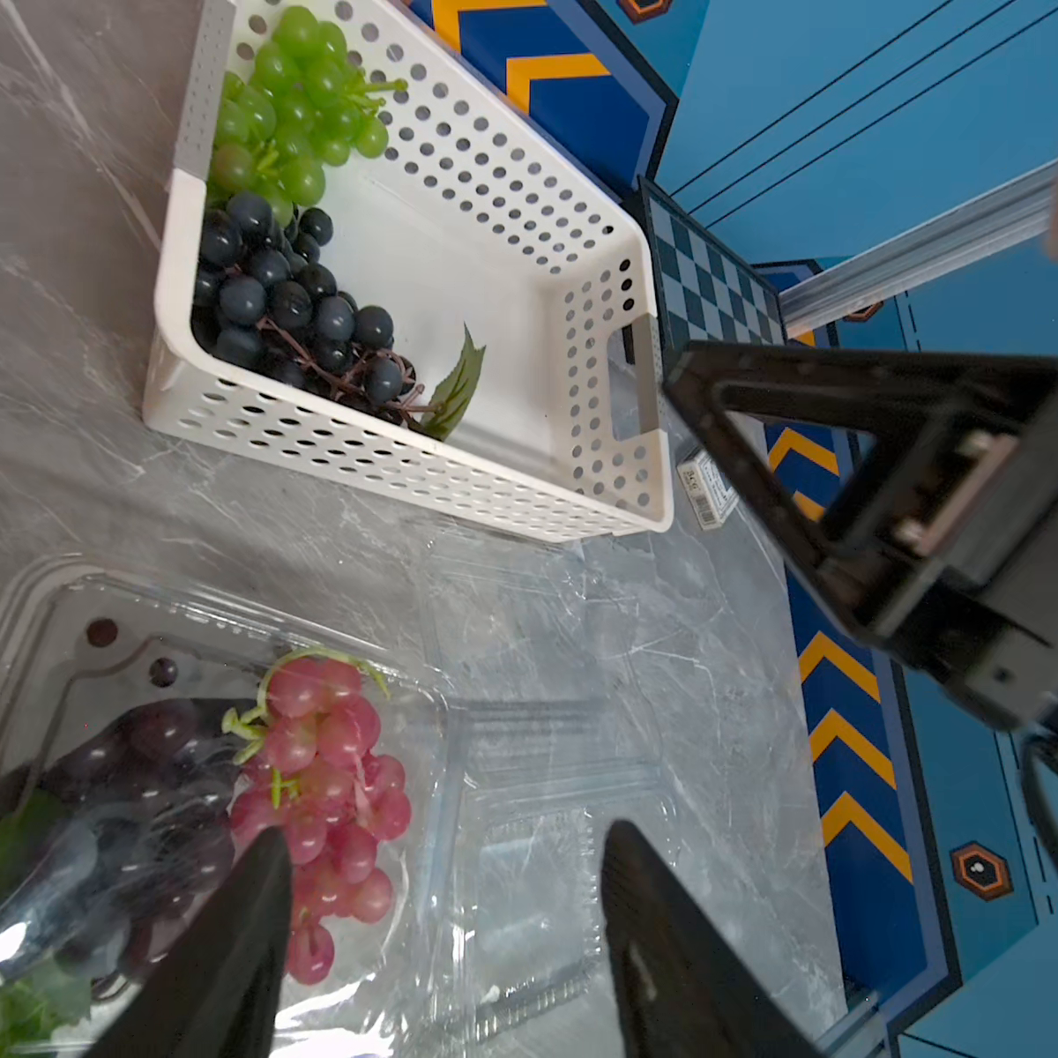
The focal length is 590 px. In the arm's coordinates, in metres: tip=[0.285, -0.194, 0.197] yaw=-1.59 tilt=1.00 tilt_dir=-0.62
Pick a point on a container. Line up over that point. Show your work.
Container: pixel (103, 641)
Going straight down, the gripper lands at: (198, 793)
Error right in the image ≈ -0.033 m
Error up in the image ≈ 0.038 m
Image right, in the arm's axes = (cos(yaw), sin(yaw)) = (cos(-1.59), sin(-1.59)) = (-0.019, -1.000)
Image up, in the arm's axes = (-sin(yaw), cos(yaw)) = (1.000, -0.019)
Move = error right × image right + error up × image up = -0.033 × (-0.019, -1.000) + 0.038 × (1.000, -0.019) = (0.039, 0.032) m
New position = tip + move = (0.285, -0.194) + (0.039, 0.032) = (0.324, -0.162) m
Length of the move = √(0.039² + 0.032²) = 0.050 m
Lined up before the move (within 0.02 m)? 0.050 ≥ 0.02, so no
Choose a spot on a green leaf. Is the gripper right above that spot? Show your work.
Green leaf: pixel (450, 398)
Going straight down, the gripper lands at: (198, 793)
Error right in the image ≈ 0.106 m
Error up in the image ≈ 0.162 m
Image right, in the arm's axes = (cos(yaw), sin(yaw)) = (cos(-1.59), sin(-1.59)) = (-0.019, -1.000)
Image up, in the arm's axes = (-sin(yaw), cos(yaw)) = (1.000, -0.019)
Move = error right × image right + error up × image up = 0.106 × (-0.019, -1.000) + 0.162 × (1.000, -0.019) = (0.160, -0.109) m
New position = tip + move = (0.285, -0.194) + (0.160, -0.109) = (0.445, -0.303) m
Length of the move = √(0.160² + (-0.109)²) = 0.194 m
Lined up (within 0.02 m)? 0.194 ≥ 0.02, so no
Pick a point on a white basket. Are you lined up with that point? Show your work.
White basket: pixel (480, 236)
Going straight down, the gripper lands at: (198, 793)
Error right in the image ≈ 0.168 m
Error up in the image ≈ 0.316 m
Image right, in the arm's axes = (cos(yaw), sin(yaw)) = (cos(-1.59), sin(-1.59)) = (-0.019, -1.000)
Image up, in the arm's axes = (-sin(yaw), cos(yaw)) = (1.000, -0.019)
Move = error right × image right + error up × image up = 0.168 × (-0.019, -1.000) + 0.316 × (1.000, -0.019) = (0.313, -0.174) m
New position = tip + move = (0.285, -0.194) + (0.313, -0.174) = (0.598, -0.368) m
Length of the move = √(0.313² + (-0.174)²) = 0.358 m
Lined up (within 0.02 m)? 0.358 ≥ 0.02, so no
